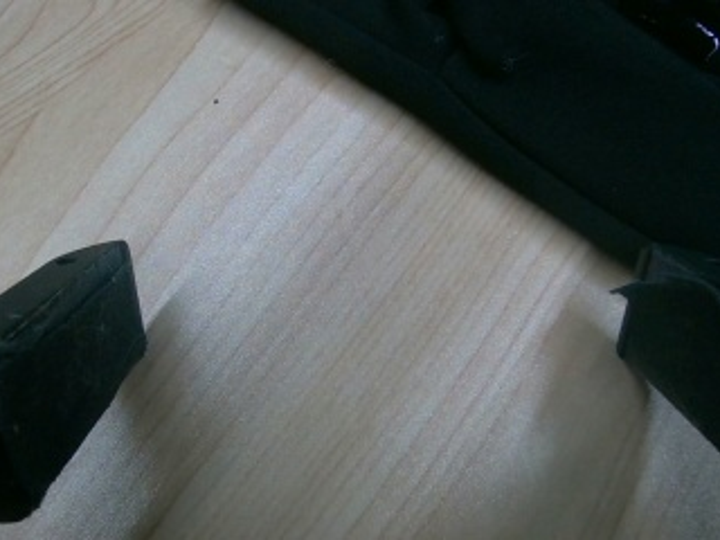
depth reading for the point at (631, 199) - 9.6 cm
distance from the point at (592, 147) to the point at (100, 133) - 10.9 cm
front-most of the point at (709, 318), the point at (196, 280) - the point at (709, 318)
